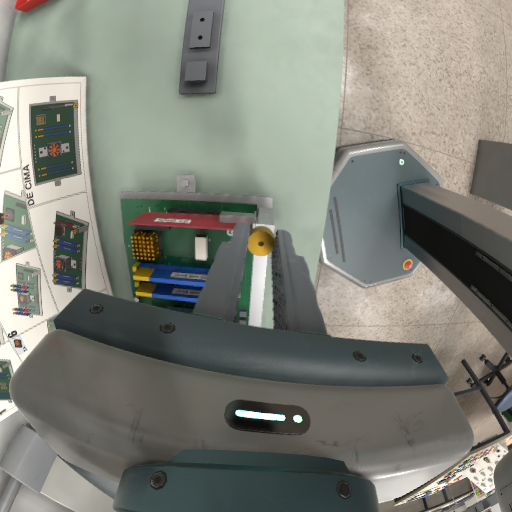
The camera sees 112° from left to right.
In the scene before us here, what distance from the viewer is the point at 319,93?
254 mm

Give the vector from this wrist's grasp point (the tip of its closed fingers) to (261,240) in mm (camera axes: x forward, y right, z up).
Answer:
(-9, 0, -1)

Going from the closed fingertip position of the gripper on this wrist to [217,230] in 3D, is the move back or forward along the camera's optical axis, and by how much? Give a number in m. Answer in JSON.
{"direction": "forward", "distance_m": 0.108}

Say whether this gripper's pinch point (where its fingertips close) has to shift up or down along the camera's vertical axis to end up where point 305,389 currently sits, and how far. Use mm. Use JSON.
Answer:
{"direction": "down", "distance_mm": 46}

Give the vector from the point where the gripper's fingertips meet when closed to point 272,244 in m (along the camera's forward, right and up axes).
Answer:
(-0.008, 0.009, -0.004)

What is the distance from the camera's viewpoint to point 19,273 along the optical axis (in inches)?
9.14

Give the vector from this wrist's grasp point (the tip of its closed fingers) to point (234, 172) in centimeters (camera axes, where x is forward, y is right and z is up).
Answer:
(8.9, -2.9, 8.6)

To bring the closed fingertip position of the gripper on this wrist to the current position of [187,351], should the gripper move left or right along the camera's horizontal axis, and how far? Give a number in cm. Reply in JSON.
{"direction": "left", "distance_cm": 2.2}

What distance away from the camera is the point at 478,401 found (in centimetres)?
187.5

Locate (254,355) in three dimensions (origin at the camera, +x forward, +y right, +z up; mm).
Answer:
(68, 0, -27)

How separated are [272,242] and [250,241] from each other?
17 millimetres

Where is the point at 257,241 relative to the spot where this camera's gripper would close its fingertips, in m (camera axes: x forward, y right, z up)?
(-0.009, -0.003, -0.001)

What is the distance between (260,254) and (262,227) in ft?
0.069

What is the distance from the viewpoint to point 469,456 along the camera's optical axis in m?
0.813

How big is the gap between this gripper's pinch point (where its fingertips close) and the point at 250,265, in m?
0.129

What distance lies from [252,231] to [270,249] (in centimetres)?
2.0

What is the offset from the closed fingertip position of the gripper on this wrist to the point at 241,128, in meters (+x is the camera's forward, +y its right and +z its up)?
(0.067, -0.021, 0.133)

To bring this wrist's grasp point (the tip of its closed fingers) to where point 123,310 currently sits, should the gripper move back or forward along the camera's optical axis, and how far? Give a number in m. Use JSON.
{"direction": "back", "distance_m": 0.136}

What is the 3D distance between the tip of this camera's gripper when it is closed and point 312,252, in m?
0.145

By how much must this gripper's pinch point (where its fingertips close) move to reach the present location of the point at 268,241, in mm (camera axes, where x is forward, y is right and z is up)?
(-9, 5, -1)
